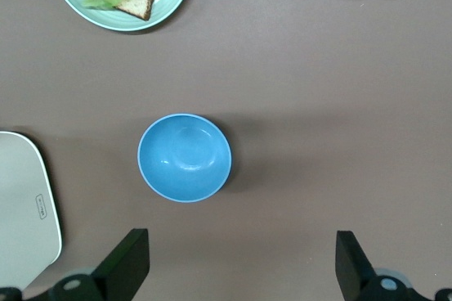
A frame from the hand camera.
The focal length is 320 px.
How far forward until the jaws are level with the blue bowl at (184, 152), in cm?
about 33.2 cm
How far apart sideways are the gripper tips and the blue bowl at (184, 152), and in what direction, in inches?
4.5 in to the left
